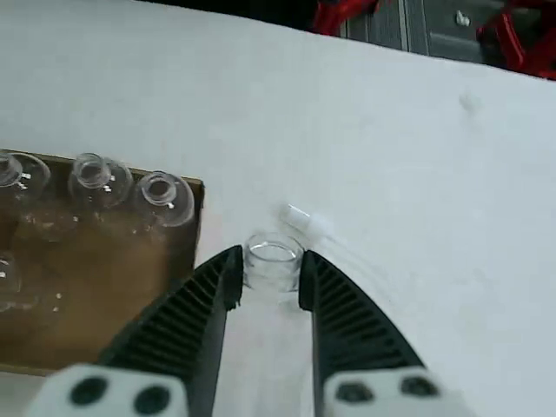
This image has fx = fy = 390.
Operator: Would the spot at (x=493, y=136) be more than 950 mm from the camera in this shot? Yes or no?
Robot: no
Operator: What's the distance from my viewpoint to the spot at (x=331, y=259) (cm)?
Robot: That's 37.2 cm.
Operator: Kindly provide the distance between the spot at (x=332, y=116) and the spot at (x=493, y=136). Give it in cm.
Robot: About 19.6 cm apart.
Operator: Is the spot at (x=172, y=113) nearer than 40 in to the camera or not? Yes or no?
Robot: yes
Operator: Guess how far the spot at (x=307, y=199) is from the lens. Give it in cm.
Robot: 39.7 cm.
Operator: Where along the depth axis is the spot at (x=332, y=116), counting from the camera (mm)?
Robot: Roughly 439 mm.
